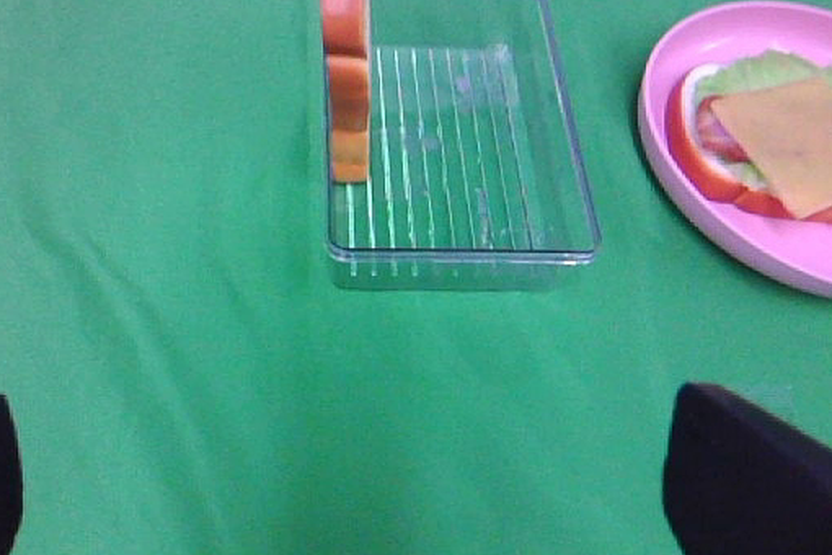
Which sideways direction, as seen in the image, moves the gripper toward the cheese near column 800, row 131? Right.
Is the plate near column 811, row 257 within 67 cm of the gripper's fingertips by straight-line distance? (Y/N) Y.
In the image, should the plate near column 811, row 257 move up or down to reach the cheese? Up.
